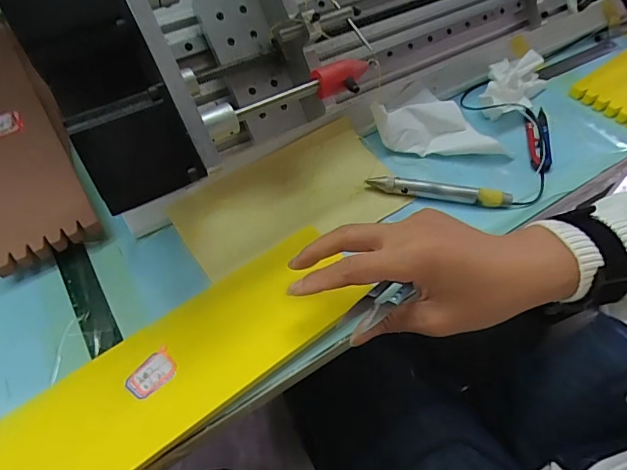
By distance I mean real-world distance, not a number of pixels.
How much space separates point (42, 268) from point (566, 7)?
0.619 metres

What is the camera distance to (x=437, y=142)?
0.422 meters

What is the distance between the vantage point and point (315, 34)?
1.008 ft

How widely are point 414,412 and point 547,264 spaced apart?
0.279m

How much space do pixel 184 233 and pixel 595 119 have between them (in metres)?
0.440

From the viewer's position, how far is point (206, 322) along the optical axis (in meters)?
0.305

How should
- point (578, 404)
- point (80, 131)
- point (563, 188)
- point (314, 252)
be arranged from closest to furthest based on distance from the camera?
point (80, 131)
point (314, 252)
point (563, 188)
point (578, 404)

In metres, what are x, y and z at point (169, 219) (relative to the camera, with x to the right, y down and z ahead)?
(-0.122, -0.013, 0.371)

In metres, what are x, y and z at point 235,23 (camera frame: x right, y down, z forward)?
(-0.063, -0.169, 0.350)

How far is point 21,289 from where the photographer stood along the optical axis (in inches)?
13.48

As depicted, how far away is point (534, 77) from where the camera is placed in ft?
1.602

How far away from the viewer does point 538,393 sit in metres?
0.480

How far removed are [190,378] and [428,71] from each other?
0.368 metres

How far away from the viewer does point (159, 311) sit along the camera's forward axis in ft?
1.068

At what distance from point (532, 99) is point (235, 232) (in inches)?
13.81

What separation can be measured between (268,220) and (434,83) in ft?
0.783

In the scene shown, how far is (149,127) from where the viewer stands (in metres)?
0.236

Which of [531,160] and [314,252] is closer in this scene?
[314,252]

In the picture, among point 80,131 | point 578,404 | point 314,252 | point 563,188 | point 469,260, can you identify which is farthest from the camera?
point 578,404

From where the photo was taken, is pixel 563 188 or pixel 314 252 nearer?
pixel 314 252

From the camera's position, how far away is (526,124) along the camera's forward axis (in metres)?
0.445

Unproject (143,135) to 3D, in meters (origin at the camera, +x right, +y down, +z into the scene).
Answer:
(-0.091, -0.053, 0.235)

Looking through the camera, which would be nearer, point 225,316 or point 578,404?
point 225,316
